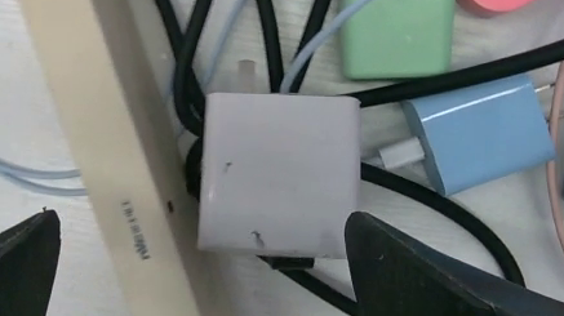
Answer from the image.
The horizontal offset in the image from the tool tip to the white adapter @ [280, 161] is 3 cm to the right.
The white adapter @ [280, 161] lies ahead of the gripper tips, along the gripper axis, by 3 cm.
